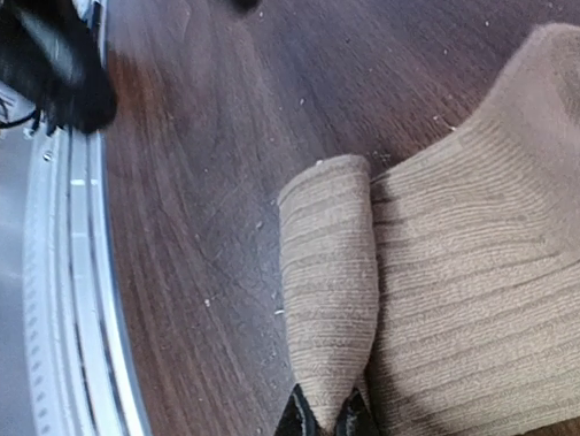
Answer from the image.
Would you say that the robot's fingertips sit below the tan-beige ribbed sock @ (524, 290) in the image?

Yes.

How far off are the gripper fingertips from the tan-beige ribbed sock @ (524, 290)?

0.057 meters.

